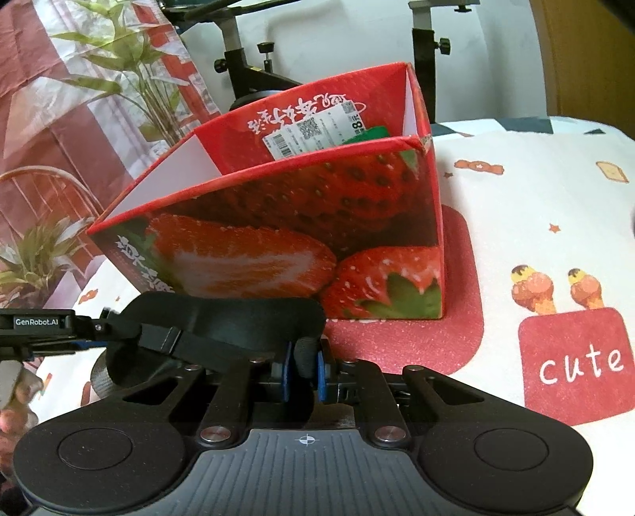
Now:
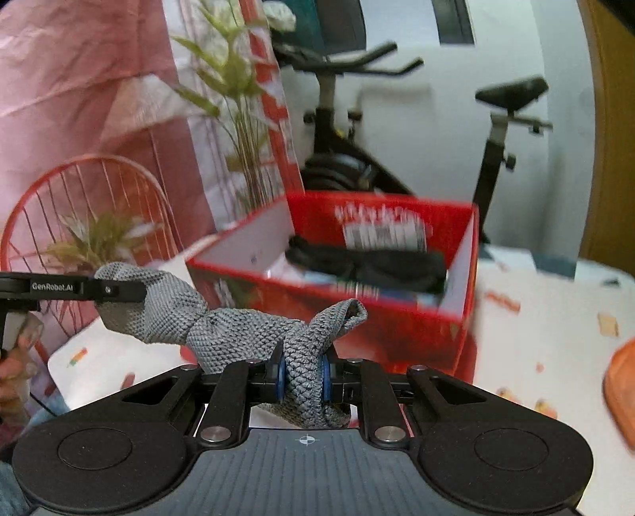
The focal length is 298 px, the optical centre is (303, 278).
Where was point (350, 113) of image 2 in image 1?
[260, 46]
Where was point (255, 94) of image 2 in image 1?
[154, 59]
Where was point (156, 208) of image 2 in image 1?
[80, 203]
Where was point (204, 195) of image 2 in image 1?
[128, 173]
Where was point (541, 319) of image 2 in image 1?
[533, 175]
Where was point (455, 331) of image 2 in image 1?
[414, 164]
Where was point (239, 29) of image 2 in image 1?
[121, 4]
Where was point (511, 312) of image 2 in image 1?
[493, 175]
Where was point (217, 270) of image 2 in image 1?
[110, 223]
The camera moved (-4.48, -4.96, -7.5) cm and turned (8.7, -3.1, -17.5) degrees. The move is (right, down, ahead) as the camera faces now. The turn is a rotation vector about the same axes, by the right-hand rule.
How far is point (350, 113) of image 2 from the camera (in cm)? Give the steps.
Same point in image 1: (260, 46)
Lens distortion: too large to triangulate
Estimated depth ≈ 85.7 cm
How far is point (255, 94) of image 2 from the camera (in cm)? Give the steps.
Same point in image 1: (154, 59)
Lens distortion: too large to triangulate
Estimated depth ≈ 73.1 cm
